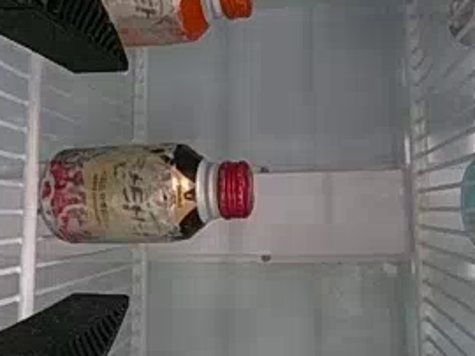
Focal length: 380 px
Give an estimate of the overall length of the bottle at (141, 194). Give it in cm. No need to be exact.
Approximately 13 cm.
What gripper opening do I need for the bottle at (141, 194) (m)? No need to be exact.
About 0.06 m.
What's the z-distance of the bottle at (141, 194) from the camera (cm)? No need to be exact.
Somewhere near 22 cm.
